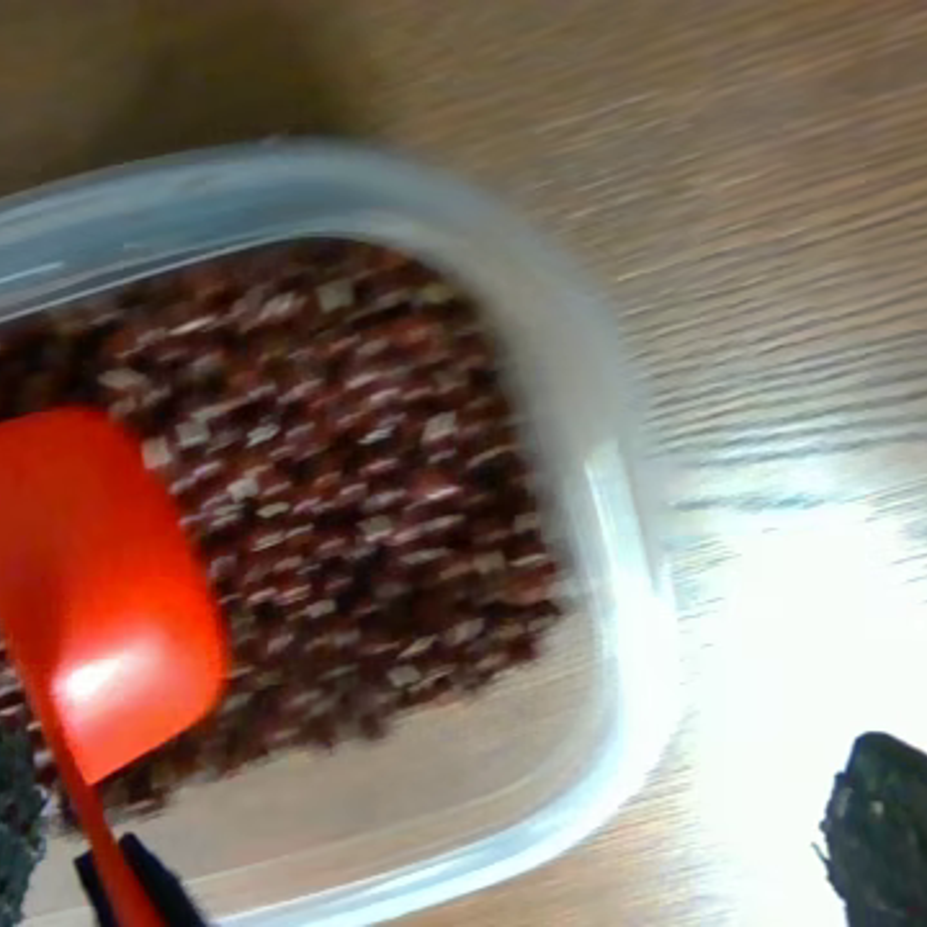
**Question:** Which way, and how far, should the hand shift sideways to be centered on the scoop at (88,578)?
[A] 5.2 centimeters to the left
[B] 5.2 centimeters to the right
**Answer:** A

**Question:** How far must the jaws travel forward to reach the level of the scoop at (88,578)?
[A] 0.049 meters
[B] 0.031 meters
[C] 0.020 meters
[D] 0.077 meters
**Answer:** B

